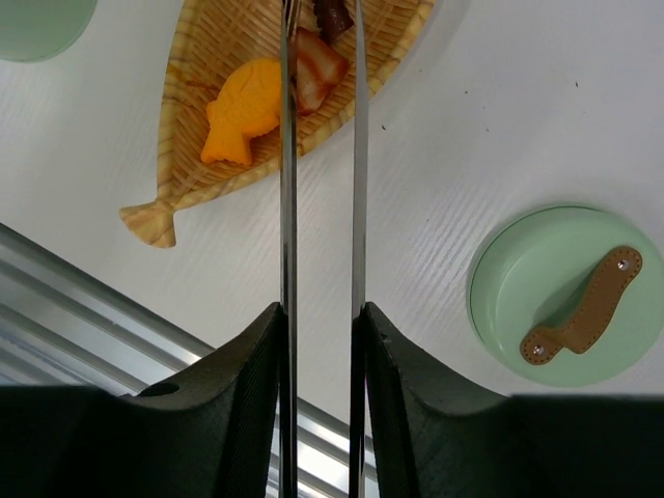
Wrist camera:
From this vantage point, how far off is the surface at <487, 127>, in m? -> Maybe 0.230 m.
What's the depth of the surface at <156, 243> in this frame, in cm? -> It's 20.1 cm away.
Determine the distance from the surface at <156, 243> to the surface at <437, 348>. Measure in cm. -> Close to 17.9 cm.
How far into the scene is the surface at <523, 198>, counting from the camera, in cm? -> Maybe 23.7 cm.
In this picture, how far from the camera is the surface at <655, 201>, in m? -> Roughly 0.232 m.
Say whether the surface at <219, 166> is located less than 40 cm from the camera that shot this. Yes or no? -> Yes.
